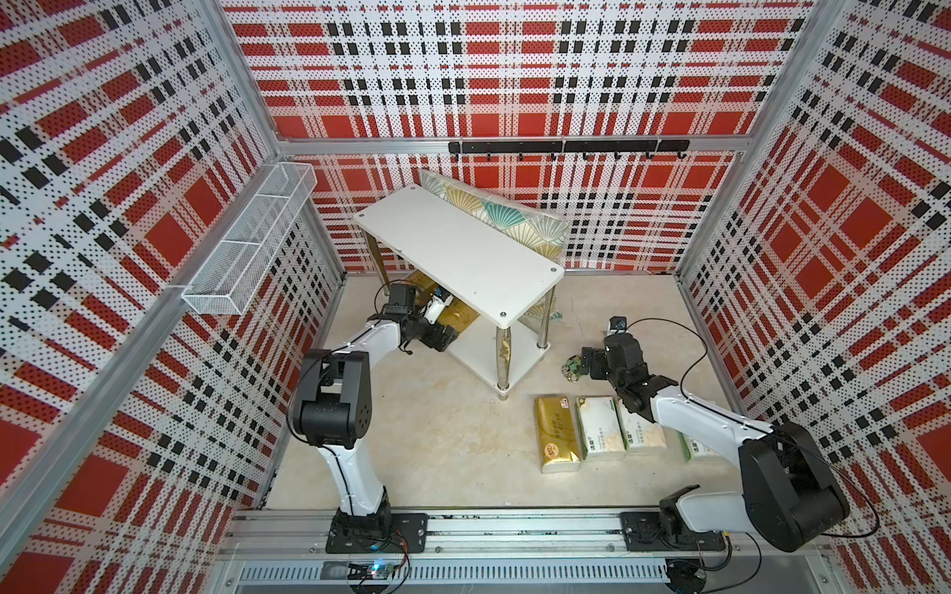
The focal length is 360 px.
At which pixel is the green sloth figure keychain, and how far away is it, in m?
(571, 369), 0.988 m
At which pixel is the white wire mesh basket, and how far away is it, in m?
(222, 287), 0.690 m
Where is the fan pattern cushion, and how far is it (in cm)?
(547, 236), 81.2 cm
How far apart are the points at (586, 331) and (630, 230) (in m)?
0.371
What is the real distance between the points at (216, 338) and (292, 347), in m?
0.274
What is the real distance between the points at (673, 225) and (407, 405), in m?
0.960
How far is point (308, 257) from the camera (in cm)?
110.0
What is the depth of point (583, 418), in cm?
86.4
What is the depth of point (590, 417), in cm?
86.6
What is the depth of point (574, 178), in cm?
102.3
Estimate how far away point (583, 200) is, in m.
1.089
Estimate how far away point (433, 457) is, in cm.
85.5
